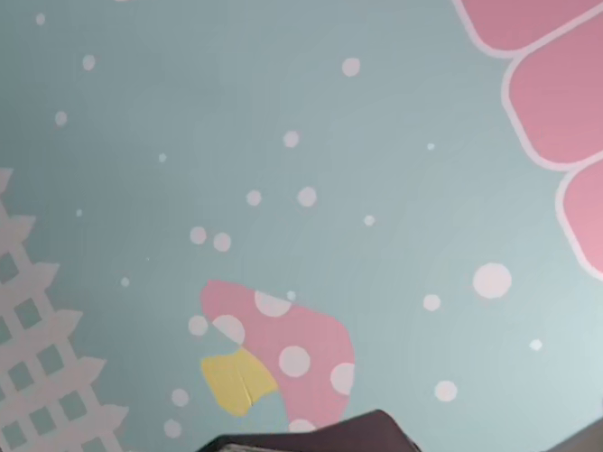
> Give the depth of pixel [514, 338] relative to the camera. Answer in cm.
Roughly 64.8 cm from the viewpoint.
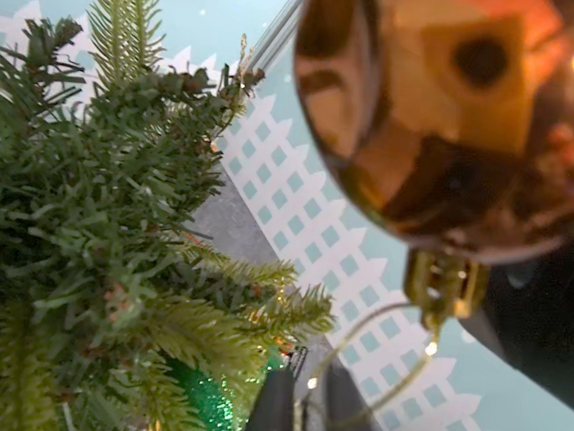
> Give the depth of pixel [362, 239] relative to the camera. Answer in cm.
Roughly 69.2 cm from the viewpoint.
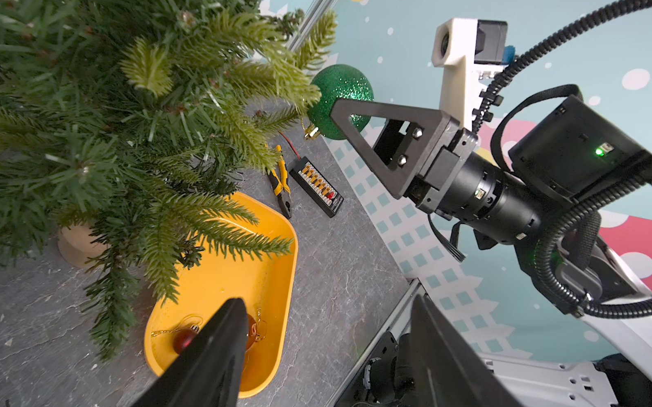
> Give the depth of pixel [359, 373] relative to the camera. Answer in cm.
Roughly 53.5 cm from the viewpoint.
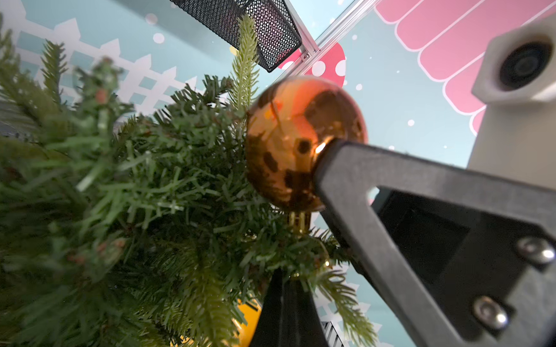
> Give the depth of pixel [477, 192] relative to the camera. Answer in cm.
Roughly 6.0 cm from the viewpoint.
